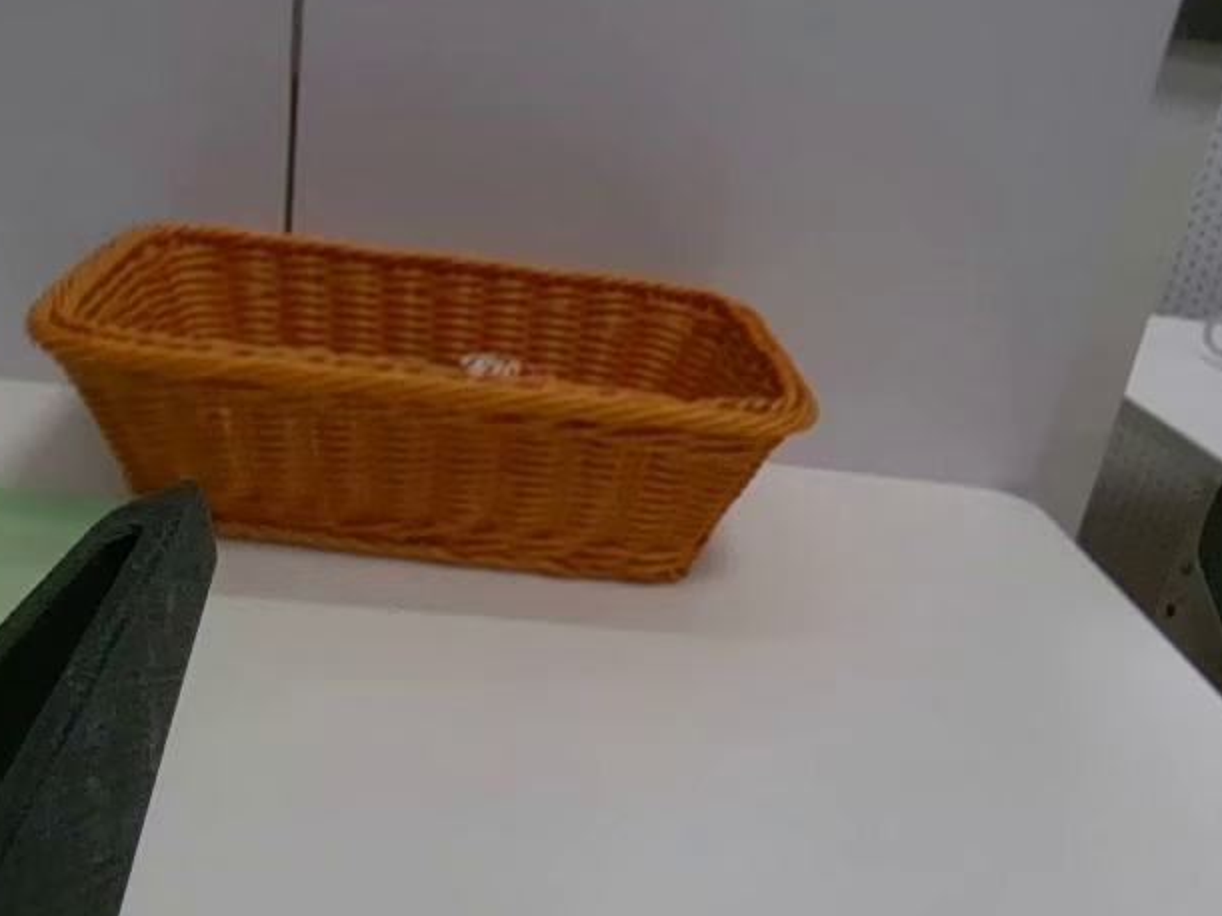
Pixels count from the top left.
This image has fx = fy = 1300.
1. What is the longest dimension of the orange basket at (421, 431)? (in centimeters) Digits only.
25.5
